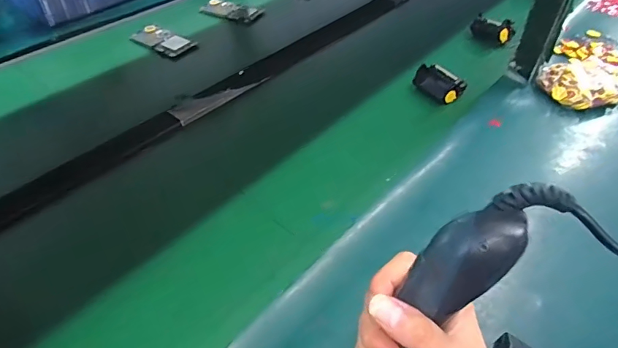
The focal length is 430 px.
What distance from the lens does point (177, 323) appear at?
427 millimetres

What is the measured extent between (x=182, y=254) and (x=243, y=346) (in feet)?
0.444

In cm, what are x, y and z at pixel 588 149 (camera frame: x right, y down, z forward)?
(39.2, -3.4, 60.7)

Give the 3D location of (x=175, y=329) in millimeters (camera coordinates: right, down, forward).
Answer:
(-130, 151, 422)

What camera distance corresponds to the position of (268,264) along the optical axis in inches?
18.22

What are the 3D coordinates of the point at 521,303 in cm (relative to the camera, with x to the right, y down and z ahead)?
(22.0, 13.3, 44.6)

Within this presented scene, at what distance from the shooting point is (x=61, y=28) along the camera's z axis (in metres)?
0.822

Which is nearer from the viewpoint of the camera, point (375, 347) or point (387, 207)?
point (375, 347)

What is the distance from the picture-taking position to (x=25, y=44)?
801mm

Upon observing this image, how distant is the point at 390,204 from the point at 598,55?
56.7 cm

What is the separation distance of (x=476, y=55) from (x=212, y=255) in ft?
2.178

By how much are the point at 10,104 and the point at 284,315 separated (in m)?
0.588

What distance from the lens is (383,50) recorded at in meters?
0.929

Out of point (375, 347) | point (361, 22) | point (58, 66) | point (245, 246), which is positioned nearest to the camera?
point (375, 347)

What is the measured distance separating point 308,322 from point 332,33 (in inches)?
24.34

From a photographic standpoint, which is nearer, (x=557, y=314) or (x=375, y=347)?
(x=375, y=347)

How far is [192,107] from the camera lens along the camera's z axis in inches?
25.13

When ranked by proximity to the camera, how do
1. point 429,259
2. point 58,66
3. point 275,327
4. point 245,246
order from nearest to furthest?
point 429,259 → point 275,327 → point 245,246 → point 58,66

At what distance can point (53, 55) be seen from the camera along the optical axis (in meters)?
0.751

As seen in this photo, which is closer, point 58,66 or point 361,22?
point 58,66

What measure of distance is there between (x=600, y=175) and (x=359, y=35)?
1.689 ft

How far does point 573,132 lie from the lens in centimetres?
63.0

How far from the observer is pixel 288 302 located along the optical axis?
416 mm
